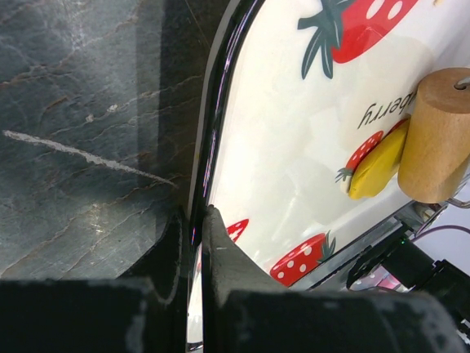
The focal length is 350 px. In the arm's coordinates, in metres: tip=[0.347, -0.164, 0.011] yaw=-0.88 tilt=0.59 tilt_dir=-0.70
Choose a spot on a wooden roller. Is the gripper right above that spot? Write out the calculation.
Wooden roller: pixel (454, 111)
Where the gripper would land: (189, 205)
Gap right in the image ≈ 0.156 m
Gap up in the image ≈ 0.005 m
Image right, in the arm's axes = (cos(yaw), sin(yaw)) = (cos(-0.88), sin(-0.88)) = (0.637, -0.771)
Image up, in the arm's axes = (-sin(yaw), cos(yaw)) = (0.771, 0.637)
Move = gap right × image right + gap up × image up = 0.156 × (0.637, -0.771) + 0.005 × (0.771, 0.637) = (0.103, -0.117) m
Goal = tip + move = (0.347, -0.164) + (0.103, -0.117) = (0.450, -0.281) m
Distance to move = √(0.103² + (-0.117)²) = 0.156 m
Lined up (within 0.02 m)? 0.156 ≥ 0.02, so no
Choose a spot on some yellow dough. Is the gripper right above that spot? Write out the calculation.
Yellow dough: pixel (377, 168)
Where the gripper would land: (189, 205)
Gap right in the image ≈ 0.155 m
Gap up in the image ≈ -0.059 m, ignoring height (the point only appears above the landing spot because of the viewpoint)
Image right, in the arm's axes = (cos(yaw), sin(yaw)) = (cos(-0.88), sin(-0.88)) = (0.637, -0.771)
Image up, in the arm's axes = (-sin(yaw), cos(yaw)) = (0.771, 0.637)
Move = gap right × image right + gap up × image up = 0.155 × (0.637, -0.771) + (-0.059) × (0.771, 0.637) = (0.053, -0.157) m
Goal = tip + move = (0.347, -0.164) + (0.053, -0.157) = (0.400, -0.321) m
Distance to move = √(0.053² + (-0.157)²) = 0.166 m
Lined up (within 0.02 m)? 0.166 ≥ 0.02, so no
